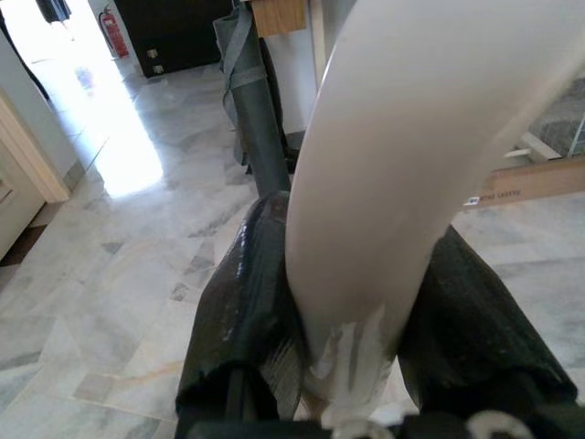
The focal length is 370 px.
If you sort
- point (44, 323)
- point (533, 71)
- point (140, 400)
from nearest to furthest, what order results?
1. point (533, 71)
2. point (140, 400)
3. point (44, 323)

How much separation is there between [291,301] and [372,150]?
1.34 inches

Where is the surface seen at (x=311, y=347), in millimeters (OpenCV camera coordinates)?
(3, 24, 67)

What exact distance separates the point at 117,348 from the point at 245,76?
0.86 metres

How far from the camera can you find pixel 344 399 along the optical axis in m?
0.08

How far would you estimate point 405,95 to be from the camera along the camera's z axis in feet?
0.23

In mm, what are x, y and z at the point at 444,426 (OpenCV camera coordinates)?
(30, 42, 73)

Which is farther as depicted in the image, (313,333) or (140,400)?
(140,400)

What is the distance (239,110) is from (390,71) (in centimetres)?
117.3

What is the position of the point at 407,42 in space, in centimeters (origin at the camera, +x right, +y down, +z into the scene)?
(2.0, -3.1, 6.7)

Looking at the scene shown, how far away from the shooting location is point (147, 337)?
3.440 ft

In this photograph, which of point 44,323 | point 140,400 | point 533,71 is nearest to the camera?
point 533,71

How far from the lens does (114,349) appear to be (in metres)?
1.03

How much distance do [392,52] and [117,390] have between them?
1.10 meters

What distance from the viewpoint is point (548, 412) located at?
2.79 inches

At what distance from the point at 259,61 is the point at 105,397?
3.297ft

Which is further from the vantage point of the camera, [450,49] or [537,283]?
[537,283]

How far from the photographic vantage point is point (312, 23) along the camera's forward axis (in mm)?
1176

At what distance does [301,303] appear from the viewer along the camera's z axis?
63 mm

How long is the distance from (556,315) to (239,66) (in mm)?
1074

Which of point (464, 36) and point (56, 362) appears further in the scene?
point (56, 362)

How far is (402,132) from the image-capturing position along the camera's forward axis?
0.07 m

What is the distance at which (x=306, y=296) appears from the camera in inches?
2.48
